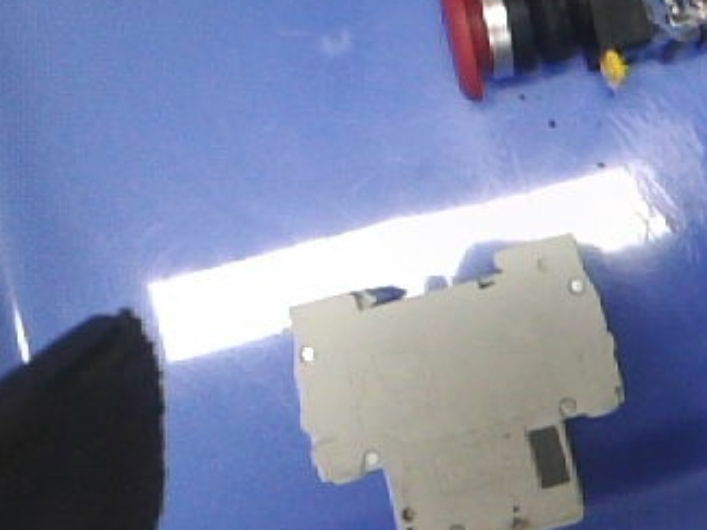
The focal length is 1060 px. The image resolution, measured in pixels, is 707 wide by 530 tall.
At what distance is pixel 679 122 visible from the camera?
0.944 ft

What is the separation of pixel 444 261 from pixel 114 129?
0.335ft

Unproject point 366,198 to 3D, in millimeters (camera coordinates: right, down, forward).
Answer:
(4, -18, 301)

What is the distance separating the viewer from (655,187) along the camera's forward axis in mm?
289

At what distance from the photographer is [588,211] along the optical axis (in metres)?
0.29

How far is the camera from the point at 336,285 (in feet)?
0.99

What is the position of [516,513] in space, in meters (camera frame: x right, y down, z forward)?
(0.039, 0.058, 0.259)

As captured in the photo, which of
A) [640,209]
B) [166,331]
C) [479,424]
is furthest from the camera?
[166,331]

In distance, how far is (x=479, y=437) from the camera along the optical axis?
0.854 feet

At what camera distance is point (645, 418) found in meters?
0.29

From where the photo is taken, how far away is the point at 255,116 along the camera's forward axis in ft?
1.01

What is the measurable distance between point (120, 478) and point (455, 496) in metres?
0.17

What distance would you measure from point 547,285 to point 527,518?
0.05m

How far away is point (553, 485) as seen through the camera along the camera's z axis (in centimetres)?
25.7

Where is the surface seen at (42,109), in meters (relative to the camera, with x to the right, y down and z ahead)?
(-0.088, -0.045, 0.318)

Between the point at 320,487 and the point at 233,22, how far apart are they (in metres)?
0.13

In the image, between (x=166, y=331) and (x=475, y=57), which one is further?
(x=166, y=331)

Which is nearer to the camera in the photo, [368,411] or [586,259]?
[368,411]

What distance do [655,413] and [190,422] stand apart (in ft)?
0.42

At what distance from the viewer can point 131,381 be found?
108mm

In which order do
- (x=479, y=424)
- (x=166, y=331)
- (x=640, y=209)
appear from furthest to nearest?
(x=166, y=331), (x=640, y=209), (x=479, y=424)

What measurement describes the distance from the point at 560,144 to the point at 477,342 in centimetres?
6.7

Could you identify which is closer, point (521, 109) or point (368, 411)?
point (368, 411)
